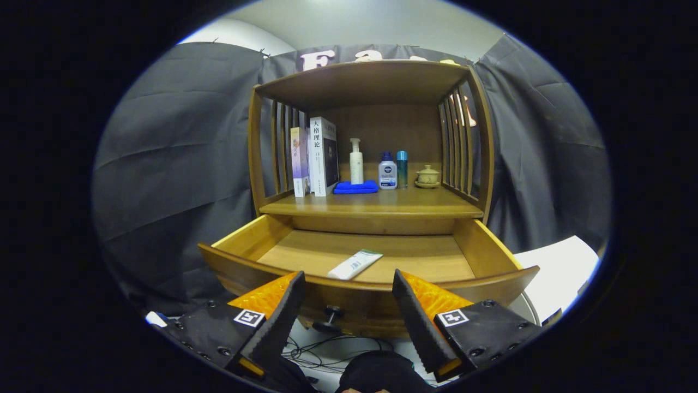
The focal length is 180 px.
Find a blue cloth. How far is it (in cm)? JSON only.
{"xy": [345, 187], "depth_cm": 53.6}
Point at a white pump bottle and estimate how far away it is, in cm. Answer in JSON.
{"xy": [355, 156], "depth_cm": 57.0}
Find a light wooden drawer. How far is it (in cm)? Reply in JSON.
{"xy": [461, 260], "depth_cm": 31.7}
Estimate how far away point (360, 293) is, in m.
0.150
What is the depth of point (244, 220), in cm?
87.3
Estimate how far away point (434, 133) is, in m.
0.578
